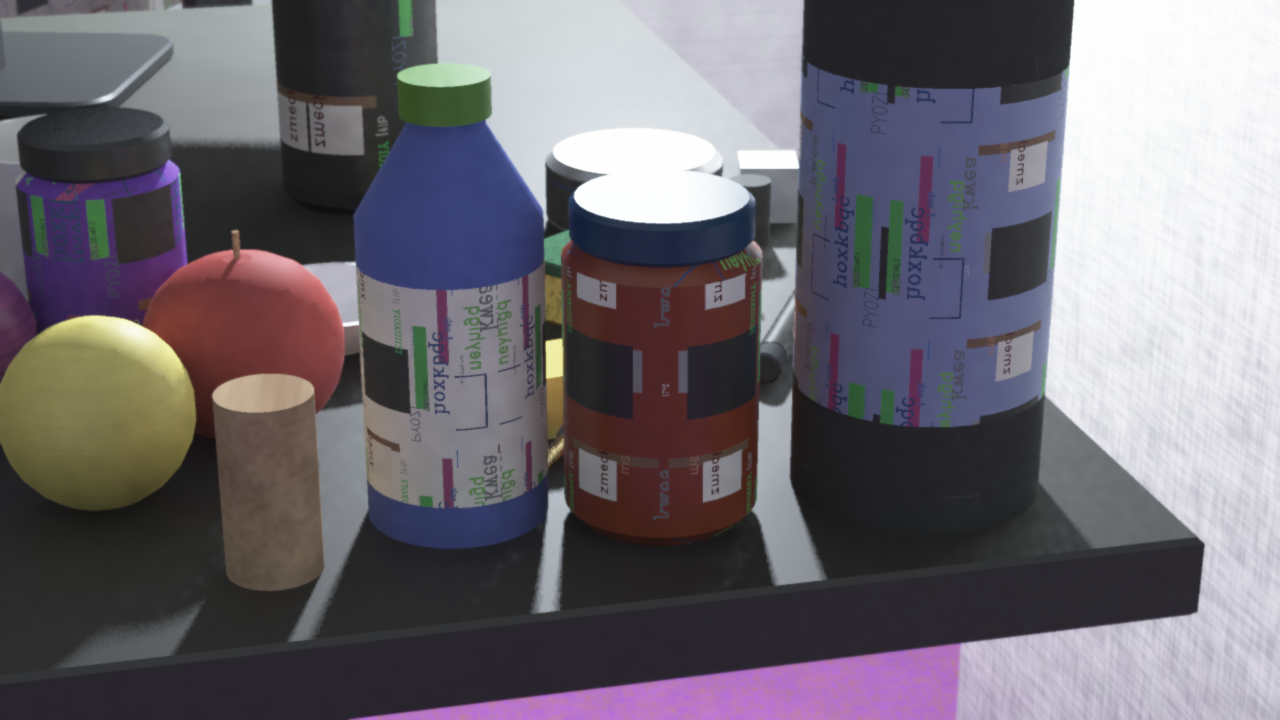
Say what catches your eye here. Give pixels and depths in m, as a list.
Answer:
- bottle [452,324]: 0.695 m
- jar [661,355]: 0.695 m

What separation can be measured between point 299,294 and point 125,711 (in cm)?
18.2

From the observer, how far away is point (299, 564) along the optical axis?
0.698m

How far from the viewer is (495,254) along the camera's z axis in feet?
2.269

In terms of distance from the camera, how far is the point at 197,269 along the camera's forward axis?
2.573 feet

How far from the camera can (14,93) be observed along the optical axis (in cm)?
123.2

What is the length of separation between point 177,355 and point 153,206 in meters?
0.071

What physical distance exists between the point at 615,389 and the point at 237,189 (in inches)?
17.71

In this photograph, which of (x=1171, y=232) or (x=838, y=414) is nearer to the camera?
(x=838, y=414)

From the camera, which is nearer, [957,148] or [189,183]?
[957,148]

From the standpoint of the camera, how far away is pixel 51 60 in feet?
4.277

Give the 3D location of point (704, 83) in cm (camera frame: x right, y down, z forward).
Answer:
(3.8, -16.5, 129.4)

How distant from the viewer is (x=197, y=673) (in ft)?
2.167

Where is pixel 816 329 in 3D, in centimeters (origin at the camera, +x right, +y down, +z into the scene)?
(5.9, -1.0, 73.0)

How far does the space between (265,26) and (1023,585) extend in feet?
2.801

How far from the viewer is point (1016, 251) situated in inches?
27.74

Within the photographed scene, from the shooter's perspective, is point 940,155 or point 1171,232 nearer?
point 940,155

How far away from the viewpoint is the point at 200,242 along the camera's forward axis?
102.0cm
